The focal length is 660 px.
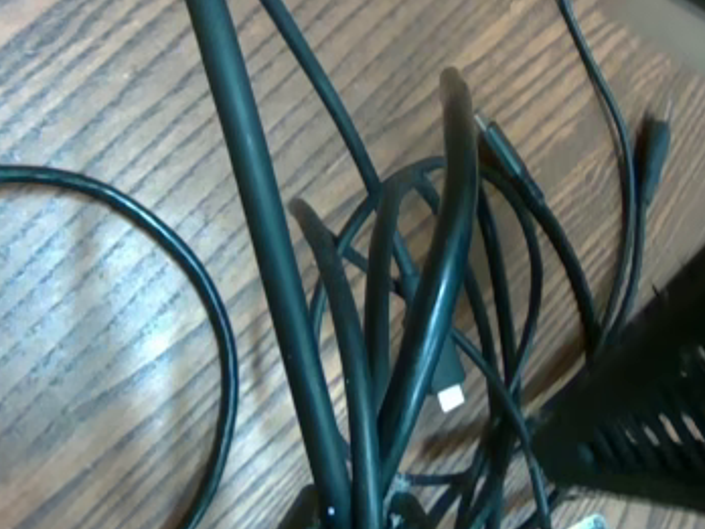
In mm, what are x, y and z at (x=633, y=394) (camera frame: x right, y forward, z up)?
(62, 143, -29)

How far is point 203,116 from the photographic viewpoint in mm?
214

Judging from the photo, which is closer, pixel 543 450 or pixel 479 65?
pixel 543 450

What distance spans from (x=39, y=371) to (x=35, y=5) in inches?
4.31

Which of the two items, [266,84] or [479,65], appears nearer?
[266,84]

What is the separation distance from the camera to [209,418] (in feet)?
0.639

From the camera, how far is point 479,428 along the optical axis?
0.228 meters

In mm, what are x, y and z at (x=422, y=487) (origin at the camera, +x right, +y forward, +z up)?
(23, 215, -74)

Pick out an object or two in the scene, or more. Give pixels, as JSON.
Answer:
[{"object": "cables", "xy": [387, 331]}]

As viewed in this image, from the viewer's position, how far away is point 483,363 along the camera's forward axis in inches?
8.44

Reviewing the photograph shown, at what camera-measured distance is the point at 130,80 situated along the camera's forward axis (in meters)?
0.207

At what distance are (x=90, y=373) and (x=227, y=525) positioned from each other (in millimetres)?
59

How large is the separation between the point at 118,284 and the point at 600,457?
5.49 inches

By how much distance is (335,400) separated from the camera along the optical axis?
0.212m

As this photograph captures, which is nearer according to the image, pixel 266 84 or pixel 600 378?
pixel 600 378

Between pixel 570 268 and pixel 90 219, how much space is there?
17.5 cm

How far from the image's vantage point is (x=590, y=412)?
0.153m

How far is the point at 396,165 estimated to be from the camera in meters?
0.238
